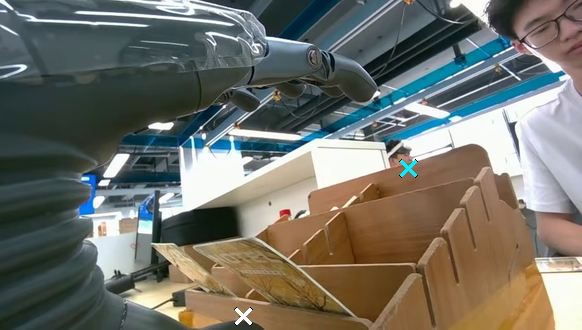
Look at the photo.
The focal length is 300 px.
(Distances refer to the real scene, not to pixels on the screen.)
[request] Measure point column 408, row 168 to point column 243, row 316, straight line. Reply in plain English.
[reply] In the real scene, point column 408, row 168 and point column 243, row 316 are separated by 15.9 centimetres, point to point.
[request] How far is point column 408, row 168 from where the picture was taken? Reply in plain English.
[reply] Point column 408, row 168 lies at roughly 23.1 centimetres from the camera.
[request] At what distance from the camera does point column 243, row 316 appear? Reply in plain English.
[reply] Point column 243, row 316 has a depth from the camera of 15.9 centimetres.
